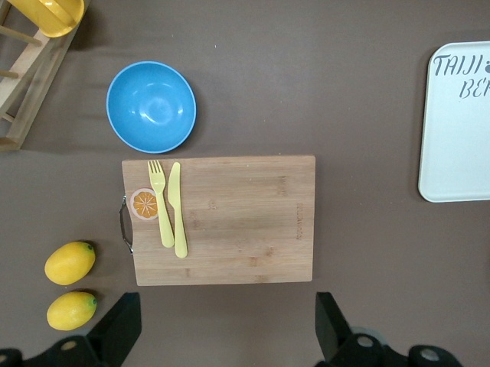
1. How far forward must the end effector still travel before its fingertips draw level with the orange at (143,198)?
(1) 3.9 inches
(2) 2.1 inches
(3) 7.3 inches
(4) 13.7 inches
4
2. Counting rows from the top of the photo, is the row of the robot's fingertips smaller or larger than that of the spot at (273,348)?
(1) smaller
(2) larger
1
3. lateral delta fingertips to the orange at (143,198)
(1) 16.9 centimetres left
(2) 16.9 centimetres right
1
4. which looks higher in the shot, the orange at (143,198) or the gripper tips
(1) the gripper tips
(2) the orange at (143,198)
2
